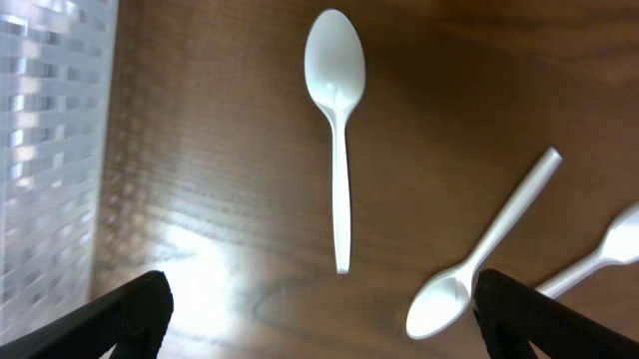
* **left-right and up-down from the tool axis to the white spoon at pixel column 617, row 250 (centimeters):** right: 23, then down: 8
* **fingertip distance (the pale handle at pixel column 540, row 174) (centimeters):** 21
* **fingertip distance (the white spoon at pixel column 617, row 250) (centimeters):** 28
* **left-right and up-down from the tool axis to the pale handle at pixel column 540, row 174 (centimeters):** right: 16, then down: 2
